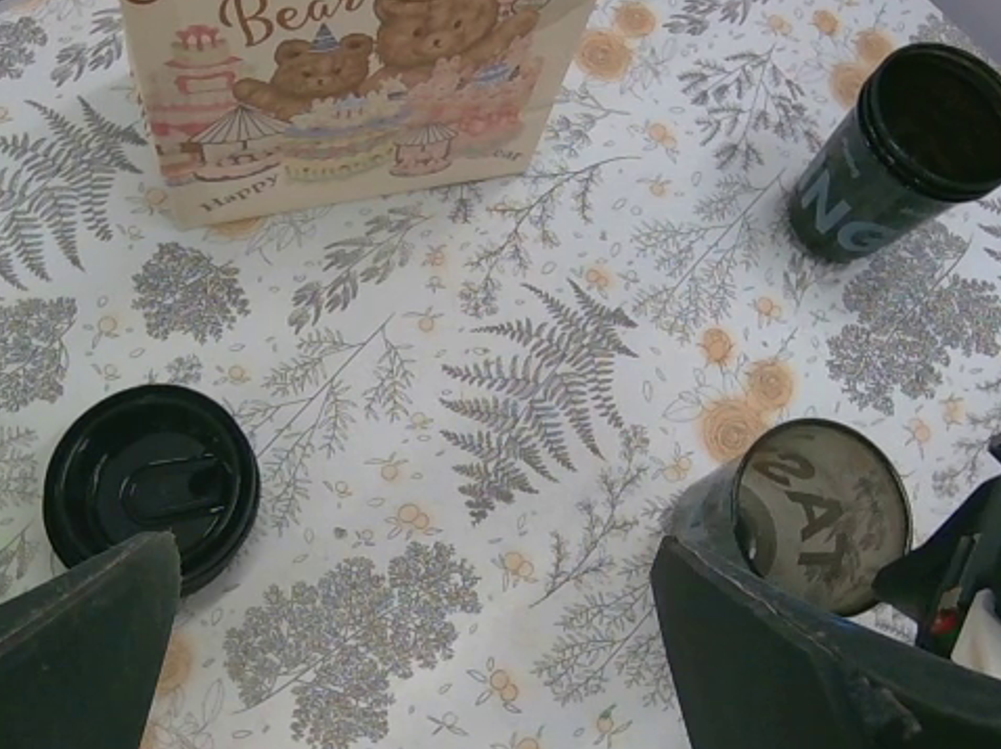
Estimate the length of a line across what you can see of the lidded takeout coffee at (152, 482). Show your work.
Real size: about 9.4 cm
Endpoints: (50, 460), (259, 507)
Apparent size = sqrt((259 - 50)^2 + (507 - 460)^2) = 214 px
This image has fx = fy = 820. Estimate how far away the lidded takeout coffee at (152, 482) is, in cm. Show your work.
Distance = focal length * real size / apparent size = 820 * 9.4 / 214 = 36.0 cm
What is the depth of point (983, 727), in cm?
6.5
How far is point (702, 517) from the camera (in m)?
0.40
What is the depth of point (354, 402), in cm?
44.1
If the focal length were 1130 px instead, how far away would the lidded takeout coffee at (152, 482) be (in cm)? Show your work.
Distance = focal length * real size / apparent size = 1130 * 9.4 / 214 = 49.6 cm
